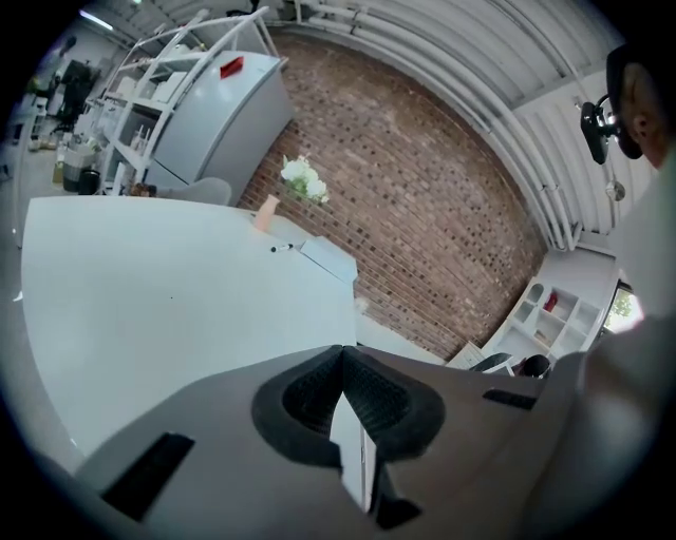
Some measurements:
Which object lies further away from the lens, the point at (258, 304) or the point at (377, 328)?
point at (377, 328)
If you stretched a string from the point at (290, 174) straight to the point at (433, 158), how long would it be, in cm? Number only.
135.1
Of the point at (290, 174) and the point at (352, 166), which one is farther from the camera?
point at (352, 166)
